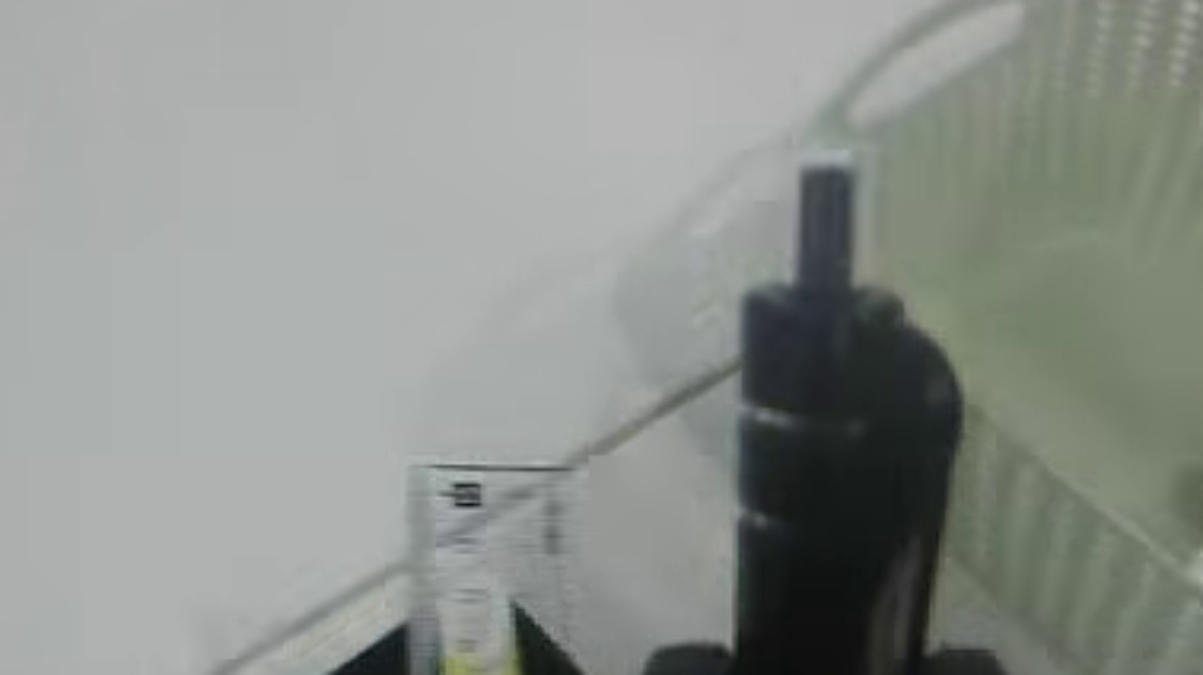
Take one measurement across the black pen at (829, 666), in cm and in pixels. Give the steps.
Physical span ≈ 1.3 cm
Opposite edges: (737, 663), (915, 669)
Span in pixels = sqrt((915 - 737)^2 + (669 - 663)^2) = 178 px
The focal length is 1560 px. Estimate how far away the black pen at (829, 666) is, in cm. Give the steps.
Distance from the camera = focal length * physical span / span in pixels = 1560 * 1.3 / 178 = 11.4 cm
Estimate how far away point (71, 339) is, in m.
0.464
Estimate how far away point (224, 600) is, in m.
0.413
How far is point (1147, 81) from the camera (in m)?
0.462
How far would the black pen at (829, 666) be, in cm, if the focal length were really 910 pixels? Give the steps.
Distance from the camera = focal length * physical span / span in pixels = 910 * 1.3 / 178 = 6.6 cm
